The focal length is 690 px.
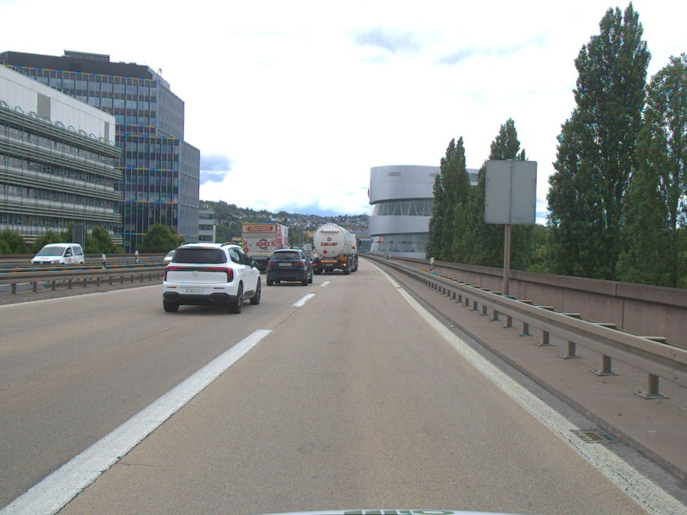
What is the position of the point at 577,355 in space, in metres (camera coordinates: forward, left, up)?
(9.85, -3.35, -1.34)

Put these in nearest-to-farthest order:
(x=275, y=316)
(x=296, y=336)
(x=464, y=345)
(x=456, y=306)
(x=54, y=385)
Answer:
(x=54, y=385), (x=464, y=345), (x=296, y=336), (x=275, y=316), (x=456, y=306)

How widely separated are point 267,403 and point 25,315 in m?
10.7

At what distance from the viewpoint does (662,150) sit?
34302 millimetres

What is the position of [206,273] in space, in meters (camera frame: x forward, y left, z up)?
(15.56, 3.06, -0.34)

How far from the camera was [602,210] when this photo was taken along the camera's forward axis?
1686 inches

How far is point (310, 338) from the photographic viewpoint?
12473 millimetres

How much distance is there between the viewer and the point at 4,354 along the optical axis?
32.5ft

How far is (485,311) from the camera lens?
1661 cm

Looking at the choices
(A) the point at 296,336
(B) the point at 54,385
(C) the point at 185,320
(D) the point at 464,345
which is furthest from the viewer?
(C) the point at 185,320

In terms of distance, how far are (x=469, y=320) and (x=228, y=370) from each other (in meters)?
7.39

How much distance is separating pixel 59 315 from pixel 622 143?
37.1m

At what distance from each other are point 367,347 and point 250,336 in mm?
2485

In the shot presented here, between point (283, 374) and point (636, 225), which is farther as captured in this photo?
point (636, 225)

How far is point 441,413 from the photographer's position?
21.8ft

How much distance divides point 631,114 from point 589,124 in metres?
2.62

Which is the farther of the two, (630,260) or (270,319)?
(630,260)

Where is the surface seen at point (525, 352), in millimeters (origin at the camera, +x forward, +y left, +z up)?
(10430, -2762, -1377)

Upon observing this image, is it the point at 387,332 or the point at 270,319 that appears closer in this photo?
the point at 387,332

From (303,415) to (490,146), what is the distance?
7084 cm

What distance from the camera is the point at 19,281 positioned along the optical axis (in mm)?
20508

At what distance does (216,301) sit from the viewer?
15.5 metres

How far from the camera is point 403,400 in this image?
722 centimetres
